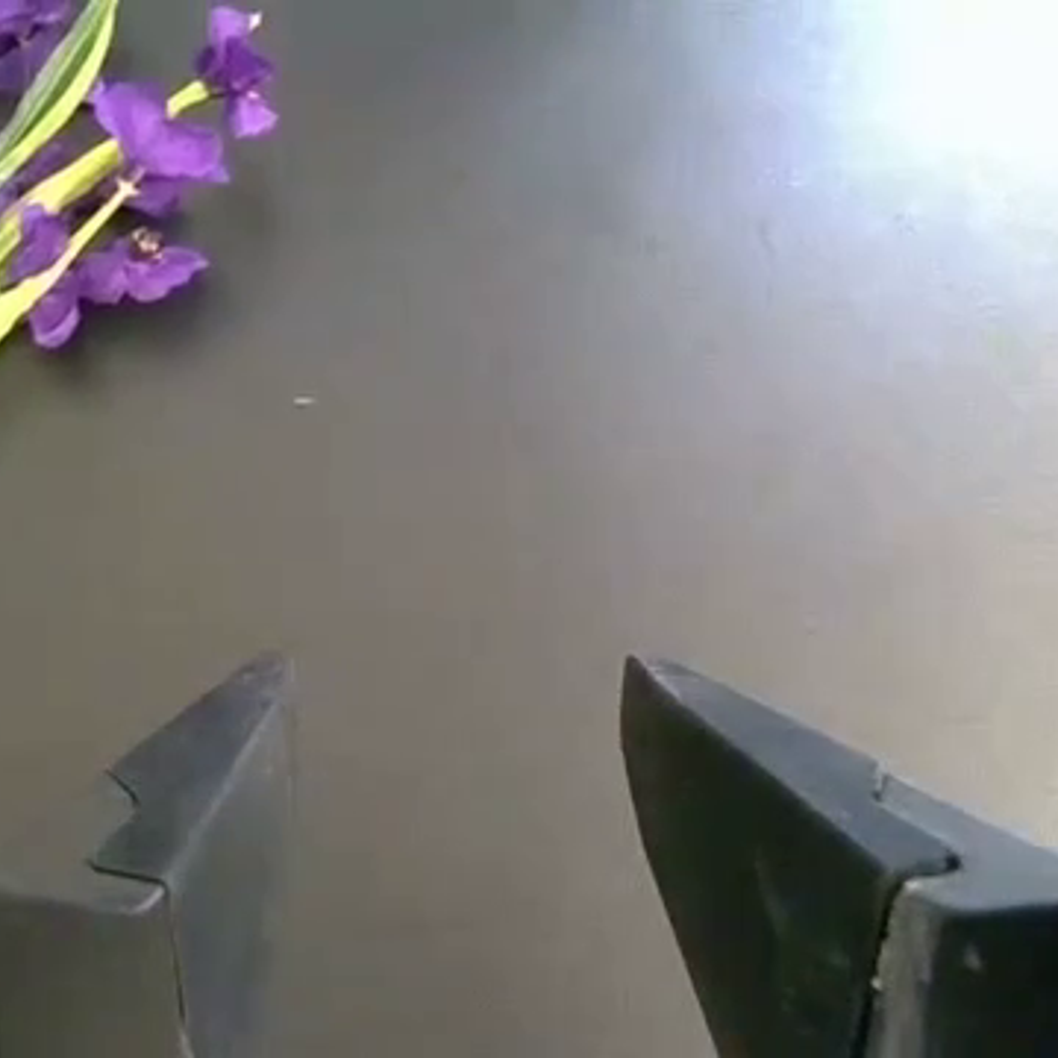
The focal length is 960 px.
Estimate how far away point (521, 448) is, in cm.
25.5
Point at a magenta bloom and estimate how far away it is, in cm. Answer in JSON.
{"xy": [177, 148], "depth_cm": 23.7}
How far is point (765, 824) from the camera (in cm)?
7.4
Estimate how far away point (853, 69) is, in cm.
33.1
